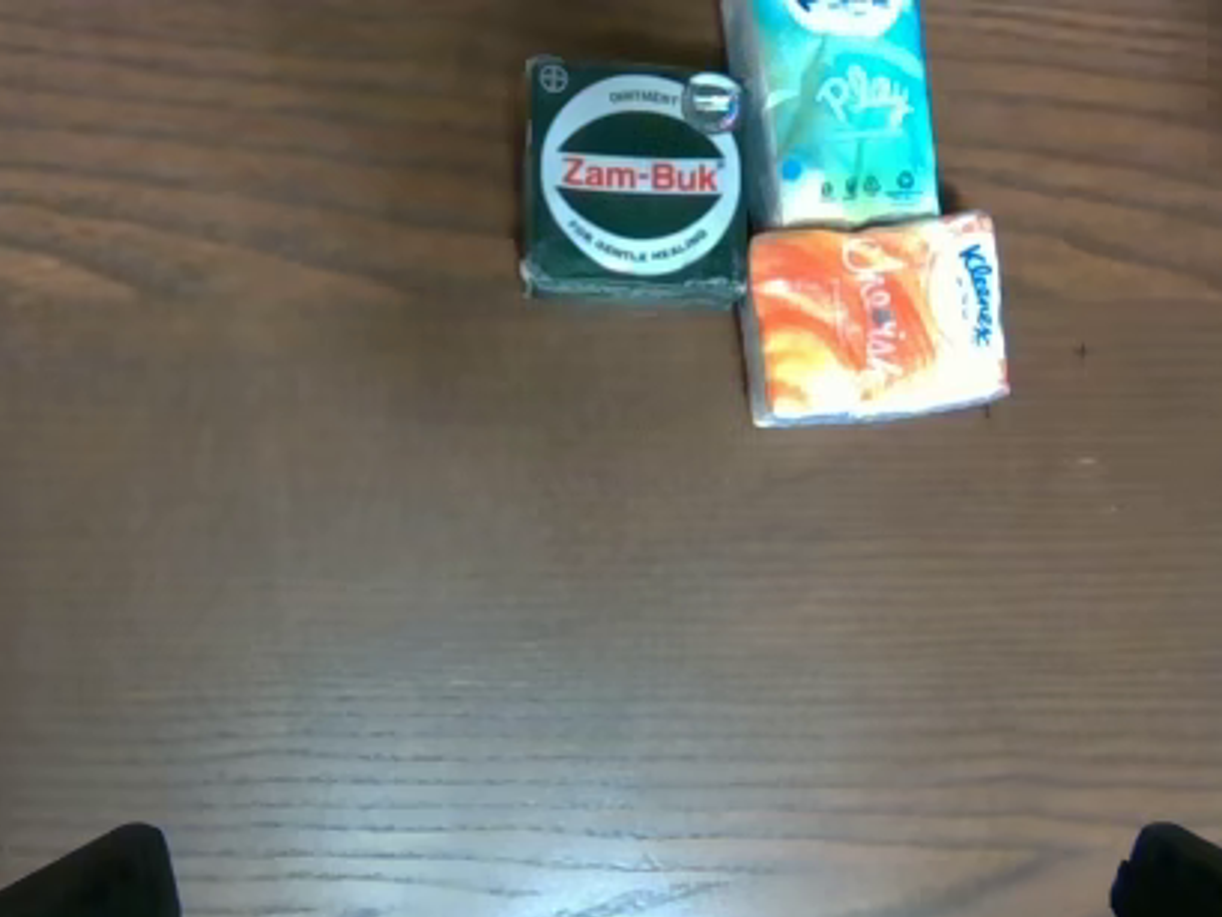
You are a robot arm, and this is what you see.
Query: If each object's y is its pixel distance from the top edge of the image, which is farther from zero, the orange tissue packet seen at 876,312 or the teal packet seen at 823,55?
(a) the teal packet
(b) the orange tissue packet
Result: b
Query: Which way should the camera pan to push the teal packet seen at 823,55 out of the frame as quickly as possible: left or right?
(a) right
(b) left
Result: b
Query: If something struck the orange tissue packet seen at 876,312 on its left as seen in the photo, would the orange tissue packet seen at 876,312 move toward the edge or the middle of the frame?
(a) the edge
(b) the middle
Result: a
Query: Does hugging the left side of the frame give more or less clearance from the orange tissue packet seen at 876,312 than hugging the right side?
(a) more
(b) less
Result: a
